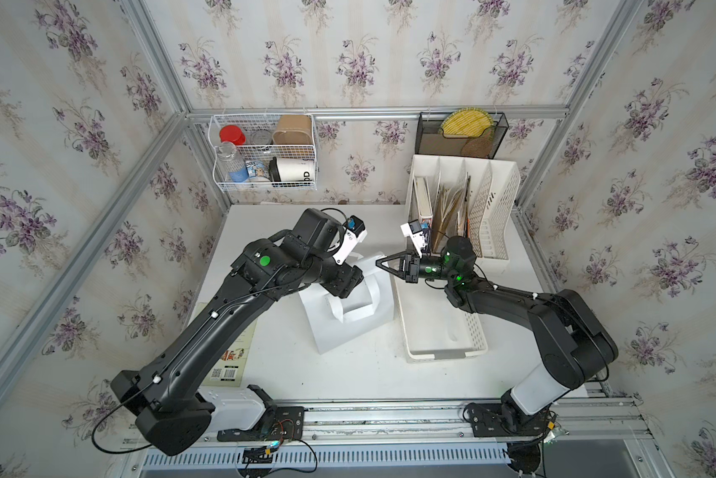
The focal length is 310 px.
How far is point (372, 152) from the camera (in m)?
1.106
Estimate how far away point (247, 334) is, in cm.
89.0
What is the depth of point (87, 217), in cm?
64.7
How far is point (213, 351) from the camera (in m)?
0.405
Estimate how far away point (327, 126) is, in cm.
103.6
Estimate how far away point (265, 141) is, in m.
0.938
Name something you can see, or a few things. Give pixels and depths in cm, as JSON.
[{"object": "purple white spine book", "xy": [422, 195], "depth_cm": 90.8}, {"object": "clear plastic water bottle", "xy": [234, 164], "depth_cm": 93.2}, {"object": "white black paper cup", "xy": [280, 169], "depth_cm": 92.8}, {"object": "red lidded jar", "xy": [229, 133], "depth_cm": 93.2}, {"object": "white plastic file organizer", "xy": [477, 198], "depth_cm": 107.9}, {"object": "brown cardboard box", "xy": [290, 129], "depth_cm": 88.8}]
